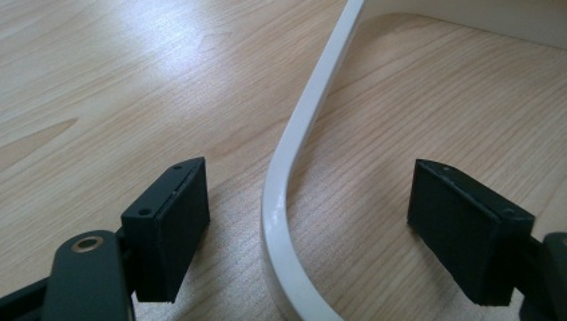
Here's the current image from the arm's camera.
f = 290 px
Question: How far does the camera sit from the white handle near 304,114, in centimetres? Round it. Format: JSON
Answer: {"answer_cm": 9}

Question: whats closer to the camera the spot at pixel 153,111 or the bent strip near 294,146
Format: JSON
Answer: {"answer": "bent strip near 294,146"}

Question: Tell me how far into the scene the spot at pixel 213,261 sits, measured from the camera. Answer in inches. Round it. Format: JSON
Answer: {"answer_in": 4}

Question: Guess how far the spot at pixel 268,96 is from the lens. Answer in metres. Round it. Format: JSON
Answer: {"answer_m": 0.13}

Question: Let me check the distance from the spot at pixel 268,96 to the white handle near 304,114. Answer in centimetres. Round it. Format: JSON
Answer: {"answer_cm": 5}

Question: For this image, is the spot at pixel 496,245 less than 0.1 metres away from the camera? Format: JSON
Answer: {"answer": true}

